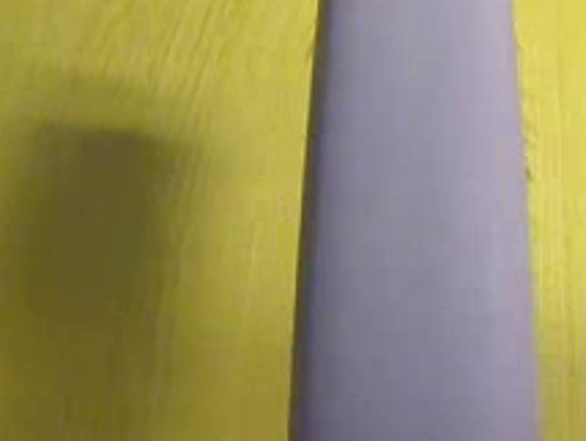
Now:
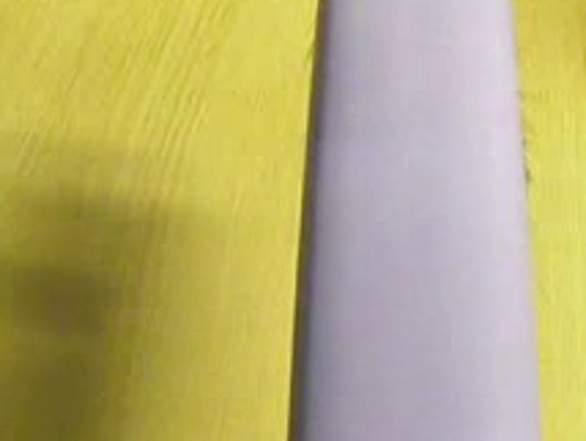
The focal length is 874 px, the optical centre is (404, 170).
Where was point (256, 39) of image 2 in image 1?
[277, 23]
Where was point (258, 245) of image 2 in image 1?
[287, 269]
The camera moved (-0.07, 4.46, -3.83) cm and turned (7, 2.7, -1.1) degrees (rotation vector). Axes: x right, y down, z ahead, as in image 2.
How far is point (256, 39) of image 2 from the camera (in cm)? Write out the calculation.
Same point in image 1: (277, 23)
Lens distortion: too large to triangulate
Depth by eye ≈ 42.3 cm
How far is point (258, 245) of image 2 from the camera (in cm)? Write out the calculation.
Same point in image 1: (287, 269)
Lens distortion: too large to triangulate
Depth by eye ≈ 34.6 cm
